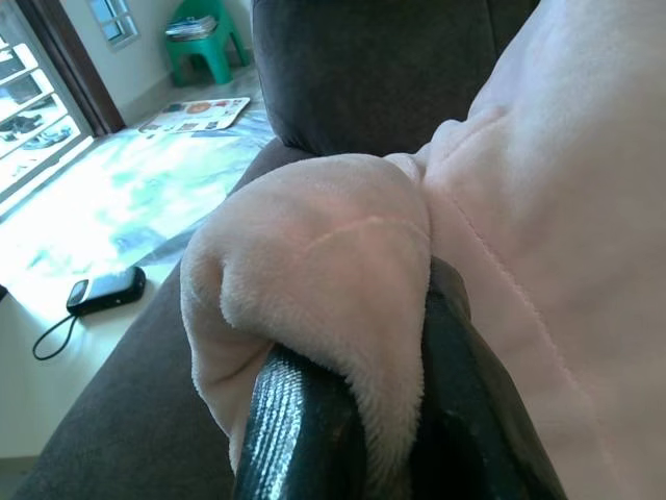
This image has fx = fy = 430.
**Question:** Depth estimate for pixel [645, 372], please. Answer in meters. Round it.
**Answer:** 0.08 meters

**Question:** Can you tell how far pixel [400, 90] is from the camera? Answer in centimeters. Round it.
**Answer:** 48 centimeters

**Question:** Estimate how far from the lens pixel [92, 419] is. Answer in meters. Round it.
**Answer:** 0.29 meters

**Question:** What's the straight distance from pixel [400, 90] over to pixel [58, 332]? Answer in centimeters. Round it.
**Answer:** 69 centimeters

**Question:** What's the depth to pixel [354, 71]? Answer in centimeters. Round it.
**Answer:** 48 centimeters

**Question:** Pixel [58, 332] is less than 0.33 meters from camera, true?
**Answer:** no

